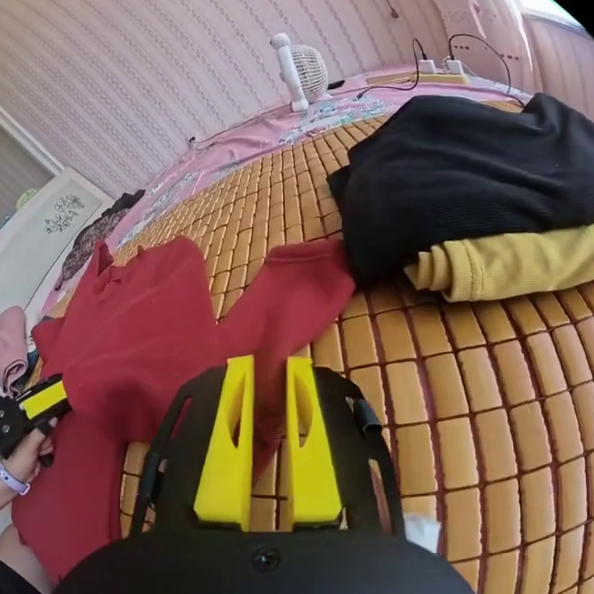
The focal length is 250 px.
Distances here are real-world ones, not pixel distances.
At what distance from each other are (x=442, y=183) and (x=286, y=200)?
0.227 metres

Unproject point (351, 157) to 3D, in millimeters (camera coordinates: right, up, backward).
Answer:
(67, 169, -291)

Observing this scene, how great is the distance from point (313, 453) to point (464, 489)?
9.8cm

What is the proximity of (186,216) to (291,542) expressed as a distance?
0.589 metres

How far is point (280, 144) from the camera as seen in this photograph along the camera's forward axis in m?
0.580

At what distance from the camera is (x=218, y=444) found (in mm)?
64

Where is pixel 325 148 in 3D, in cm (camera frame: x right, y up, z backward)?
(5.6, 27.3, -43.9)

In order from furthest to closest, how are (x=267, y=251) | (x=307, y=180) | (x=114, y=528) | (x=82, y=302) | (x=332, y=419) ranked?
(x=82, y=302)
(x=307, y=180)
(x=267, y=251)
(x=114, y=528)
(x=332, y=419)

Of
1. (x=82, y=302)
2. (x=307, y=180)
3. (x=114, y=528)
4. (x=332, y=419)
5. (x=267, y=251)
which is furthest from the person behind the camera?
(x=82, y=302)

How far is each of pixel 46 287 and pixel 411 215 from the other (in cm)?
167.4

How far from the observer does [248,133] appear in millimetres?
871

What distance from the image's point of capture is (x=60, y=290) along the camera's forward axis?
94.9 centimetres

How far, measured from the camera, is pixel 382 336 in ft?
0.538

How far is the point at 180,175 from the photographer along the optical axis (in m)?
0.983

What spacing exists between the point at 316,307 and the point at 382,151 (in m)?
0.166

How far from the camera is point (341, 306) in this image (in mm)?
185

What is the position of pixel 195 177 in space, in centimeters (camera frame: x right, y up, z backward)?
(-31.4, 40.1, -76.1)

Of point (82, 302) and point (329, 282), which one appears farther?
point (82, 302)

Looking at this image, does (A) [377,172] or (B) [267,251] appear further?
(B) [267,251]

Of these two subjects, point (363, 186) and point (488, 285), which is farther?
point (363, 186)

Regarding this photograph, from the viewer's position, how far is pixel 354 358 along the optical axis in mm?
161

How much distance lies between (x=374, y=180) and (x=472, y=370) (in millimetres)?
156

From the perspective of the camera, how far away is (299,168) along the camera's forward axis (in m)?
0.416
